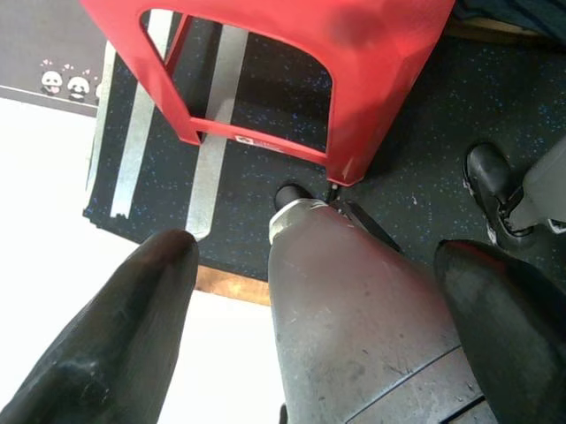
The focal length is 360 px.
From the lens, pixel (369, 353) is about 10.6 cm away.
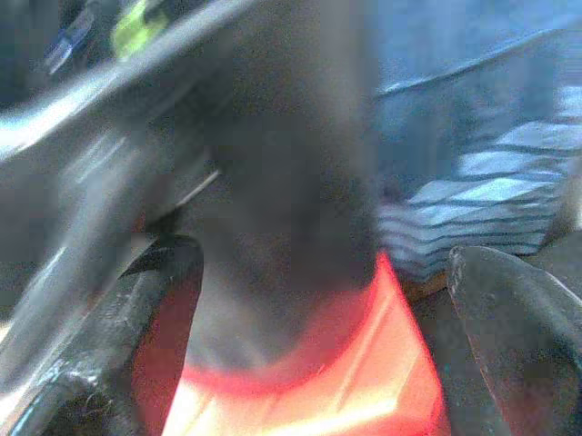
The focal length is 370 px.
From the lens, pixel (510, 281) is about 7.3 cm away.
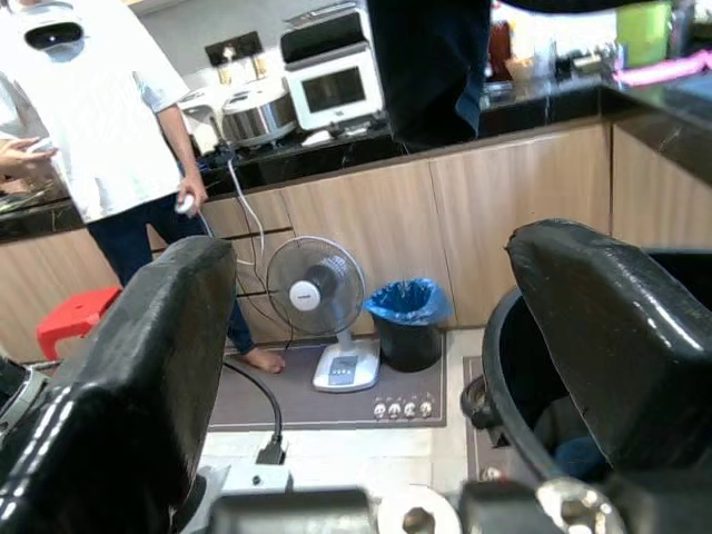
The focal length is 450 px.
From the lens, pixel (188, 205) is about 130.6 cm away.
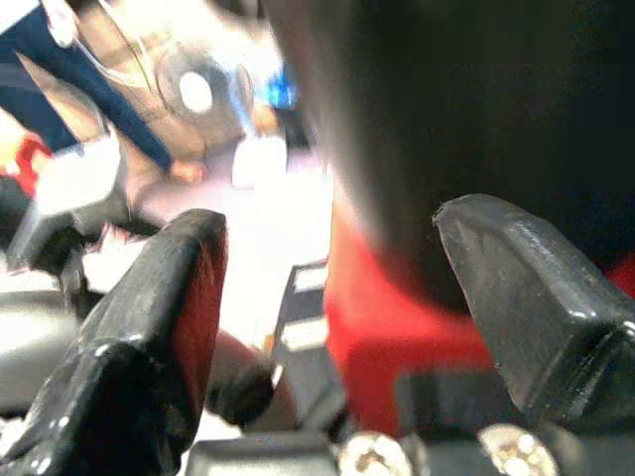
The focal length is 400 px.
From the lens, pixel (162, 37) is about 134.7 cm away.
